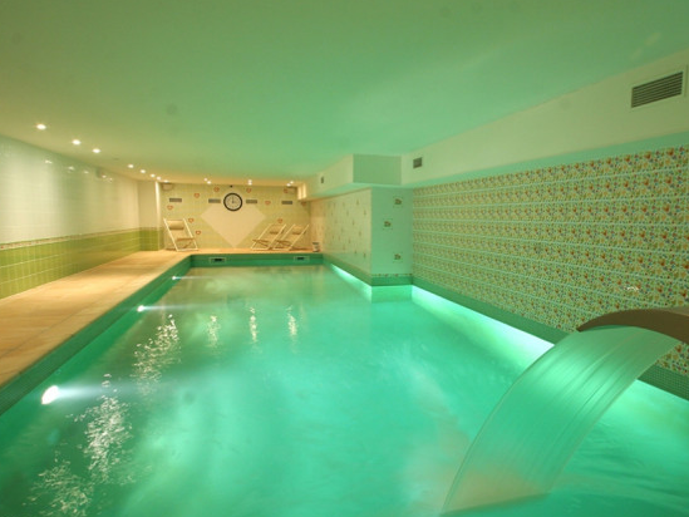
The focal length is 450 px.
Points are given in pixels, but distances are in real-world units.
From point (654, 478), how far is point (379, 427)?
5.53 feet

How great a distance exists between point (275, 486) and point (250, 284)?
7177 millimetres

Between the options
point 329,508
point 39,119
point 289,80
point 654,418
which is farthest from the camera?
point 39,119

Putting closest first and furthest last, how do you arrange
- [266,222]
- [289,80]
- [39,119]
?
[289,80]
[39,119]
[266,222]

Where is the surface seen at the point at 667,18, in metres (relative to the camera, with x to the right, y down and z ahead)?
(1.82, -1.35, 2.47)

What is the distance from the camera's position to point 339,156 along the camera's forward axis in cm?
801

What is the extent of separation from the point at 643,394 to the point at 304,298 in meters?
5.41

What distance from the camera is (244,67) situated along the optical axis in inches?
139

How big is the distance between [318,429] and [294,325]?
2892 mm

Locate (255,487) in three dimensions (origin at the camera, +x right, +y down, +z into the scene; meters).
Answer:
(-0.48, 1.26, 2.48)

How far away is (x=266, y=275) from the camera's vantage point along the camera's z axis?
35.6 ft

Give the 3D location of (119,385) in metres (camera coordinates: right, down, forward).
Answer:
(-1.88, 1.09, 3.99)

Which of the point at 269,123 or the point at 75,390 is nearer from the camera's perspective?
the point at 75,390

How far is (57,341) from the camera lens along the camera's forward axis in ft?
13.7

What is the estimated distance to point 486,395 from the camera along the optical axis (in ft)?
11.9

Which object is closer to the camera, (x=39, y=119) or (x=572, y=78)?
(x=572, y=78)

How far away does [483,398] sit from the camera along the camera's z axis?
3.59 metres

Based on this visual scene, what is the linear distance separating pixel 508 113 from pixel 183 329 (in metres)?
4.56

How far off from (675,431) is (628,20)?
2.68 metres

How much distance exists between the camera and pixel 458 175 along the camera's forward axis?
20.2ft

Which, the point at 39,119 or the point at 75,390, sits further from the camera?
the point at 39,119

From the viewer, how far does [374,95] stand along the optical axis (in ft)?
13.9

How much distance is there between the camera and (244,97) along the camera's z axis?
4379 mm
